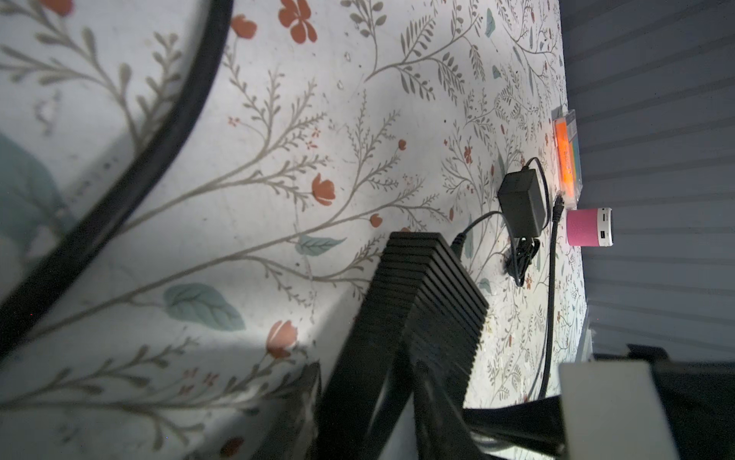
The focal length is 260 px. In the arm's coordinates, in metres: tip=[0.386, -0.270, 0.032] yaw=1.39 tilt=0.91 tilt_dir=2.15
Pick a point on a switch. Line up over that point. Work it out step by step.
Switch: at (430, 286)
Going straight down, the gripper lands at: (365, 379)
Error right in the picture ≈ 0.028 m
Error up in the picture ≈ 0.030 m
Picture right, in the arm's axes = (cos(yaw), sin(yaw)) = (cos(1.39), sin(1.39)) = (0.180, 0.984)
Picture up, in the arm's axes = (-sin(yaw), cos(yaw)) = (-0.984, 0.180)
Move = error right · picture right + error up · picture up = 0.028 · (0.180, 0.984) + 0.030 · (-0.984, 0.180) = (-0.024, 0.033) m
Goal = tip + move = (0.386, -0.270) + (-0.024, 0.033) = (0.362, -0.237) m
Distance to move = √((-0.024)² + 0.033²) = 0.041 m
Lined up before moving (within 0.02 m)? 0.041 ≥ 0.02, so no
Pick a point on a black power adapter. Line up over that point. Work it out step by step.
Black power adapter: at (521, 203)
Going straight down, the gripper lands at: (365, 379)
Error right in the picture ≈ 0.183 m
Error up in the picture ≈ 0.085 m
Picture right, in the arm's axes = (cos(yaw), sin(yaw)) = (cos(1.39), sin(1.39)) = (0.180, 0.984)
Picture up, in the arm's axes = (-sin(yaw), cos(yaw)) = (-0.984, 0.180)
Move = error right · picture right + error up · picture up = 0.183 · (0.180, 0.984) + 0.085 · (-0.984, 0.180) = (-0.051, 0.195) m
Goal = tip + move = (0.386, -0.270) + (-0.051, 0.195) = (0.335, -0.075) m
Distance to move = √((-0.051)² + 0.195²) = 0.202 m
Lined up before moving (within 0.02 m)? 0.202 ≥ 0.02, so no
